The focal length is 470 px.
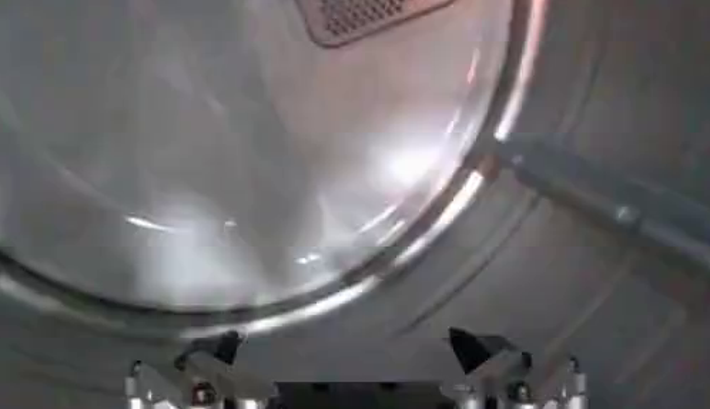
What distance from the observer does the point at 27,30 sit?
40.5 cm

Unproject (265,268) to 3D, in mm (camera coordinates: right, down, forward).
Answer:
(-106, 75, 551)

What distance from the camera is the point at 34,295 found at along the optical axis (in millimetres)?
457

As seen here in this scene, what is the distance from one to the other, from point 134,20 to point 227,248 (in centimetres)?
25.8

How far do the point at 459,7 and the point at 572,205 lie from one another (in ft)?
0.746

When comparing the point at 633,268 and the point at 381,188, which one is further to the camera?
the point at 381,188

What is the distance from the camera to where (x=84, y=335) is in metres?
0.467

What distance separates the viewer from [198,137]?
486 mm

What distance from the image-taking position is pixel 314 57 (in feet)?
1.577

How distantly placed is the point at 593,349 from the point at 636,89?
21.5 centimetres

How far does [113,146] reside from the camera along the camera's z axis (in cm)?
46.7

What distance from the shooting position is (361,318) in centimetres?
52.9

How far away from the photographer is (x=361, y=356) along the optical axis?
48.7cm

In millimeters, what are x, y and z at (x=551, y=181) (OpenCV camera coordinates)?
(176, -21, 440)

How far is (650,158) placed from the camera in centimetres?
38.8

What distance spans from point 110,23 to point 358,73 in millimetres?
248

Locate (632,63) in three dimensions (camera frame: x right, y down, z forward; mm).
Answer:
(229, -118, 406)

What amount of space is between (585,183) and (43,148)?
0.509 metres

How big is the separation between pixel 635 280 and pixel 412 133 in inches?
10.09
